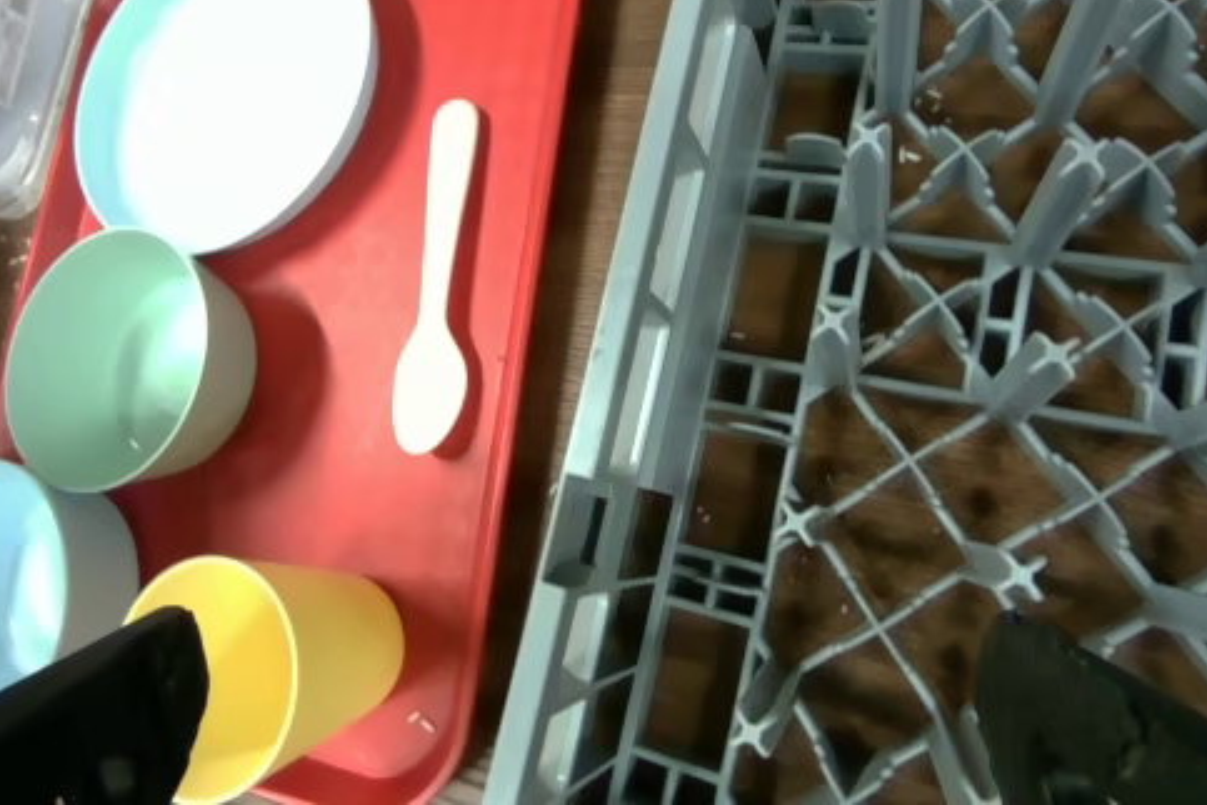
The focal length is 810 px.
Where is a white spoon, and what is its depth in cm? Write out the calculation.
Pixel: (433, 376)
Edges: (423, 452), (462, 102)
Span in pixels = √((462 - 423)² + (452 - 102)²) = 352 px
Real span ≈ 15.6 cm
Distance from the camera = focal length · real span / span in pixels = 810 · 15.6 / 352 = 35.9 cm
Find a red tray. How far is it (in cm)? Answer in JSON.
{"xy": [311, 493], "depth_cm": 35.7}
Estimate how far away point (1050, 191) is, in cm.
21.7
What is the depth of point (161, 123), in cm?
42.9
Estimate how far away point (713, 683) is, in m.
0.285
